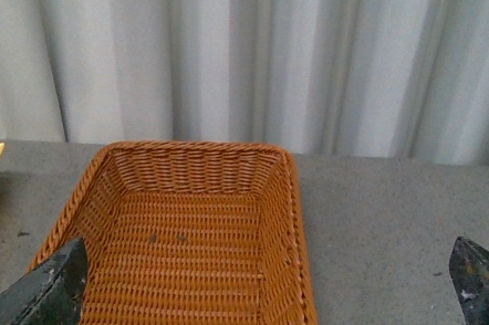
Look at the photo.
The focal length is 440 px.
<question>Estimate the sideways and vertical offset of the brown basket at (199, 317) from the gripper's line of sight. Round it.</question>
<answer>left 3 cm, down 27 cm</answer>
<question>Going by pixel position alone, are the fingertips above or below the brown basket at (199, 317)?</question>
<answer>above</answer>
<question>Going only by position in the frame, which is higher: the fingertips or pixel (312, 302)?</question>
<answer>the fingertips</answer>
